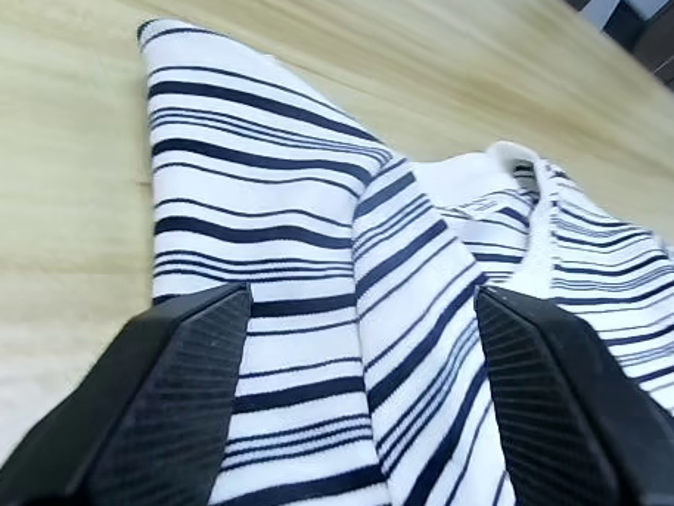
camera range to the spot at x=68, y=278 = 4.1 inches
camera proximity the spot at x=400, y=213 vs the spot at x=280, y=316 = the spot at x=280, y=316
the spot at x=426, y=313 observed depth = 5.3 inches
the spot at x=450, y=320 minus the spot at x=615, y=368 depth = 3.0 inches
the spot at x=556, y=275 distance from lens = 7.9 inches
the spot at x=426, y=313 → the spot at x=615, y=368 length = 3.0 inches
